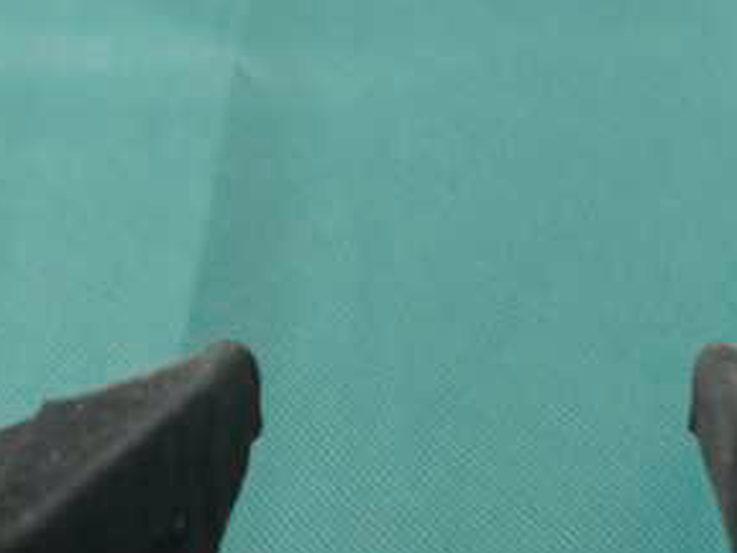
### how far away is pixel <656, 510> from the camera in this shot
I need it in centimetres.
28.3cm

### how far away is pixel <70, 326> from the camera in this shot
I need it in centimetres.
32.6cm

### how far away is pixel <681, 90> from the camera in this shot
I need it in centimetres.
34.6cm

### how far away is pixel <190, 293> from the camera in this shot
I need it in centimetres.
32.8cm

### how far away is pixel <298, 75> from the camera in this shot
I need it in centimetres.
36.3cm

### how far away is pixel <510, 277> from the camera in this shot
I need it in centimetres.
32.0cm

